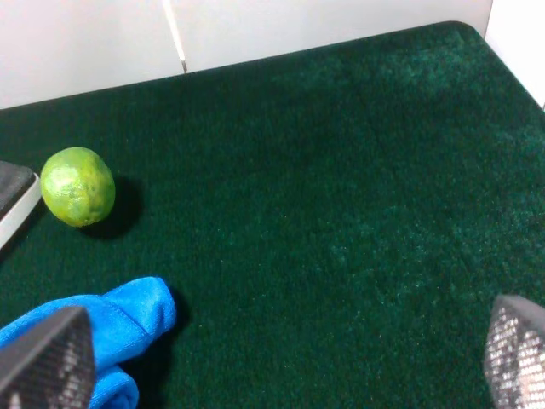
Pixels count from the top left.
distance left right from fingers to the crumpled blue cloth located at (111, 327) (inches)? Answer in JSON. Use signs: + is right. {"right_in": -4.0}
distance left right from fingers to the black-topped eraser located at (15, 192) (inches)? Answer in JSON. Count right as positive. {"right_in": -8.6}
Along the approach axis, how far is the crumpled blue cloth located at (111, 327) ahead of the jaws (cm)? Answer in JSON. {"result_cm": 16.4}
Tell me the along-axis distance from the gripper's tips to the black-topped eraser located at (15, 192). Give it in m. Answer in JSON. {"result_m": 0.309}
